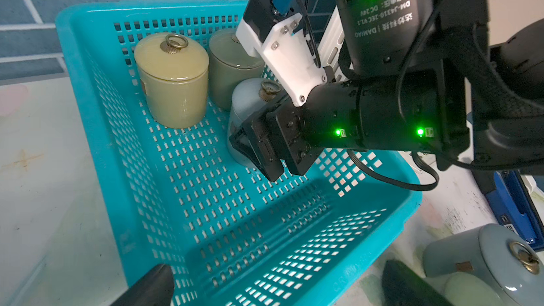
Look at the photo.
Question: Please compute the straight-line distance between the yellow glazed tea canister at 170,58 and the teal basket at 265,247. Tell me briefly.
Answer: Just about 22.9 centimetres.

Question: Can the hand, opened 4.9 centimetres, get around the yellow glazed tea canister at 170,58? (Y/N)
Answer: N

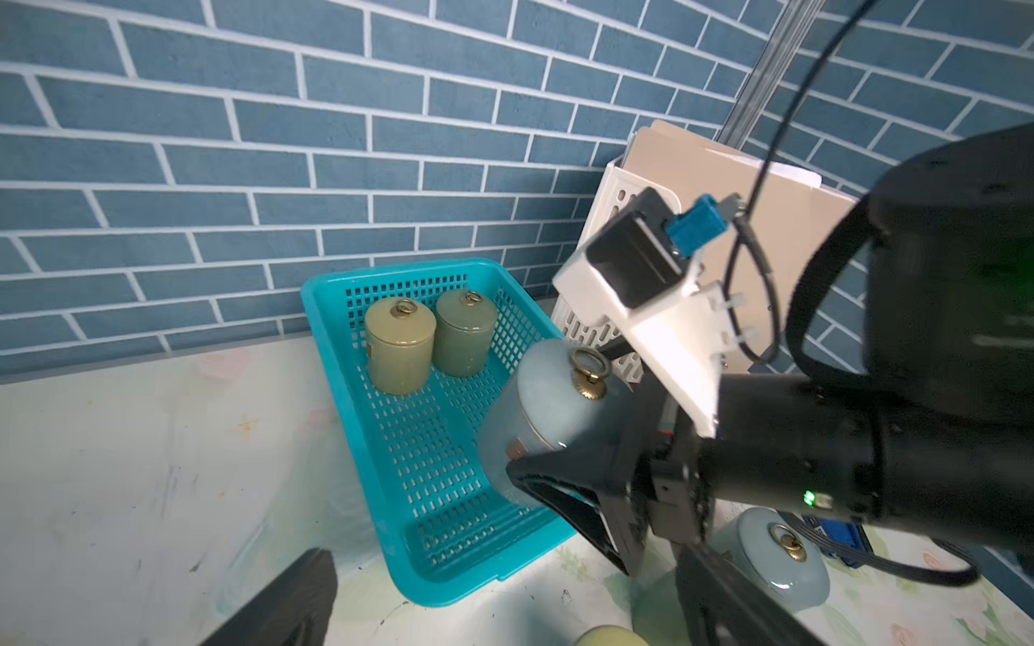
Question: Please compute the straight-line distance between the teal basket at 458,539 and the yellow-green canister at 400,319. Tell me briefly.
Answer: Just about 22.5 centimetres.

Question: Can the hand, opened 10 centimetres, get around the yellow-green canister at 400,319? (Y/N)
Answer: Y

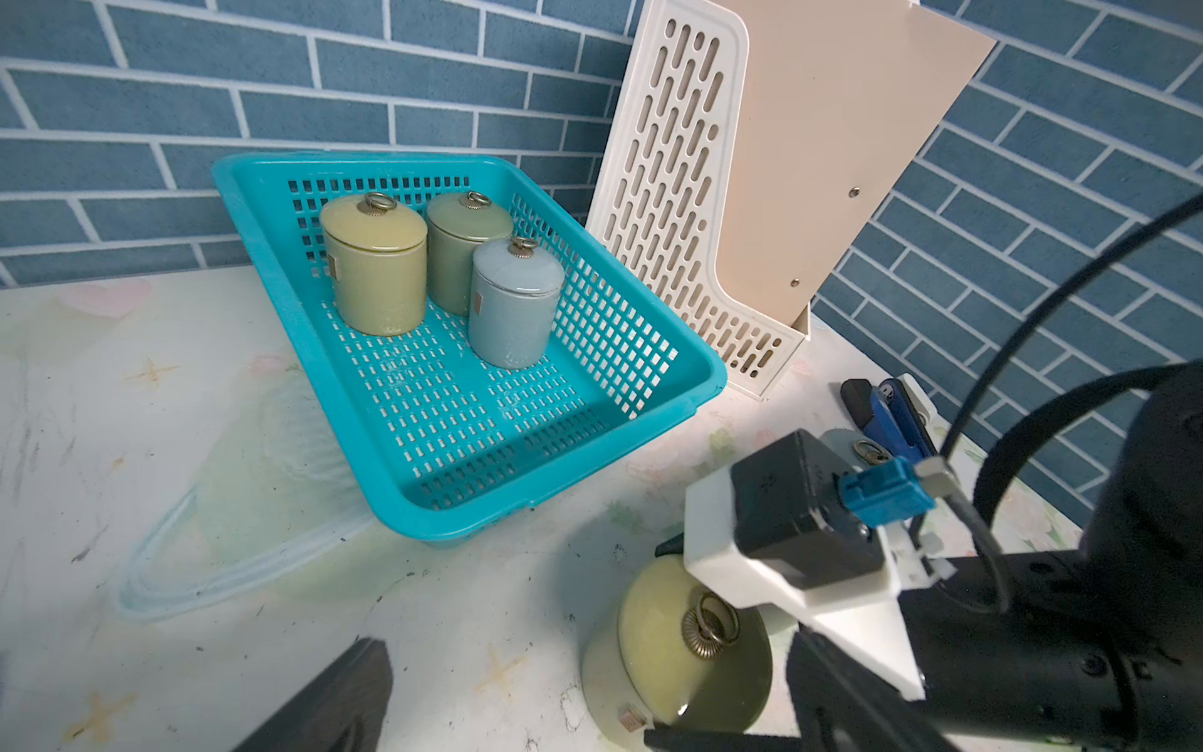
Question: Please compute the straight-line distance between the teal basket at 465,440 and the tea canister at 373,228. Tell me briefly.
Answer: Just about 17.4 centimetres.

Question: Can the hand, opened 4 centimetres, get around the tea canister at 373,228? (Y/N)
Answer: N

